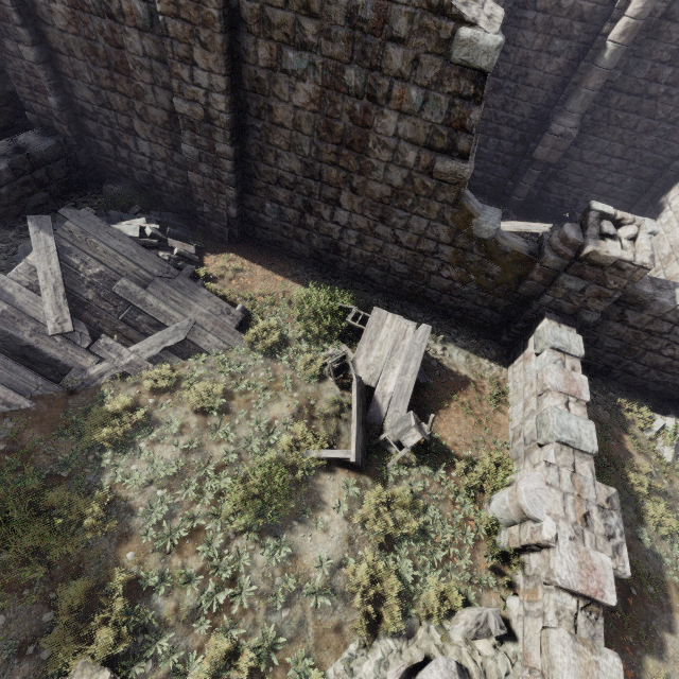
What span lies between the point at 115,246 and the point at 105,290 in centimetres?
98

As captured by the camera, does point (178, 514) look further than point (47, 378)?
No

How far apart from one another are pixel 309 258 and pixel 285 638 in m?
8.45

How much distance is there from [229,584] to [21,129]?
13.7 meters

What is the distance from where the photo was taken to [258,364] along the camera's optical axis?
7.53m

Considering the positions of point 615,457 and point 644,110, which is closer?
point 615,457

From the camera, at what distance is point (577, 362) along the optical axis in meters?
7.35

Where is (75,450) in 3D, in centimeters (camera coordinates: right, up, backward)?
(-442, -186, -569)

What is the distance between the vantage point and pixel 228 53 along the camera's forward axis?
663cm

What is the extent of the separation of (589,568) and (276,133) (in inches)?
385

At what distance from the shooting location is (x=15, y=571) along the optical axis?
4676 mm

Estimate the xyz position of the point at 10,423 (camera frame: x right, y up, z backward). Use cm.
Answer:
(-564, -144, -581)

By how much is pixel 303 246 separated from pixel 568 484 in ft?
26.7

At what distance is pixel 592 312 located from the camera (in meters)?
7.90

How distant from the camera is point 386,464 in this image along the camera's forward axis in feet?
21.9

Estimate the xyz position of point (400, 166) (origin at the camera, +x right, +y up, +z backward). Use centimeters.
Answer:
(131, 372, -729)

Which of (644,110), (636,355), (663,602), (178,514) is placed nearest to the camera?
(178,514)

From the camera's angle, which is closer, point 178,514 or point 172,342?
point 178,514

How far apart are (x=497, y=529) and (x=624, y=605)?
2396 millimetres

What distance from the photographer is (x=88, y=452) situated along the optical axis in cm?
579

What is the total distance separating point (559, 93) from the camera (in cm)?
1260

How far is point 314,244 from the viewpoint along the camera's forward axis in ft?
31.5

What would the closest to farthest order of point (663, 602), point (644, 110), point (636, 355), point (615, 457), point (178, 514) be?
point (178, 514) < point (663, 602) < point (615, 457) < point (636, 355) < point (644, 110)
